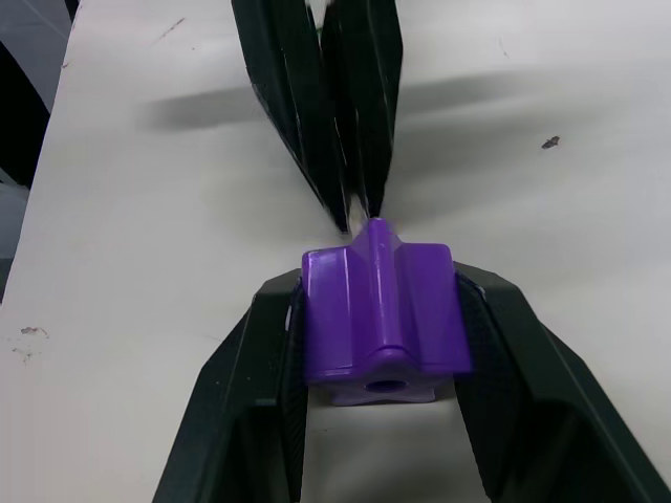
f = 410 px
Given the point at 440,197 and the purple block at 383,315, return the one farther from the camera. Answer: the point at 440,197
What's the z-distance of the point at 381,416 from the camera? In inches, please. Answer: 3.5 in
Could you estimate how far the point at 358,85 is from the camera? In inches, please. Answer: 3.6 in
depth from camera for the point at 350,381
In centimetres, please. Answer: 7.4 cm
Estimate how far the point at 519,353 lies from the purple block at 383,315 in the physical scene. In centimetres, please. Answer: 2.2 cm
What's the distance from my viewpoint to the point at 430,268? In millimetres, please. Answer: 83 mm
